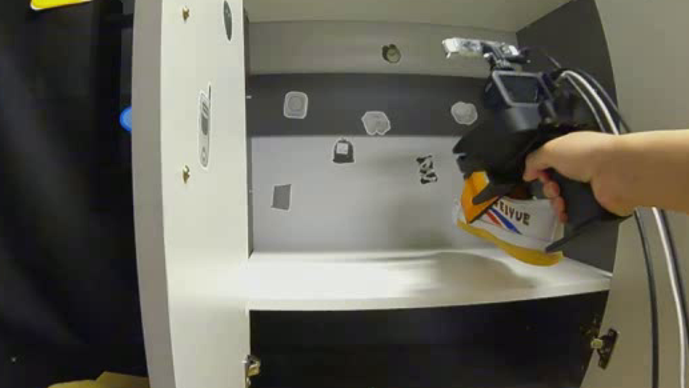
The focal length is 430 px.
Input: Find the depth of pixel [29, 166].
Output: 0.716 m
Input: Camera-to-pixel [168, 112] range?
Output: 0.184 m
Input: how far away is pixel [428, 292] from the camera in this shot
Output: 0.457 m
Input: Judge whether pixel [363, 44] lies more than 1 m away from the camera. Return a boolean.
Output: false
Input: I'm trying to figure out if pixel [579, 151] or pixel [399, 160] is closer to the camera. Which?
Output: pixel [579, 151]
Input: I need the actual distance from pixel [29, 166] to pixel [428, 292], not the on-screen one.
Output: 0.816 m
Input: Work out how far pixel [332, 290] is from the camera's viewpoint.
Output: 0.468 m
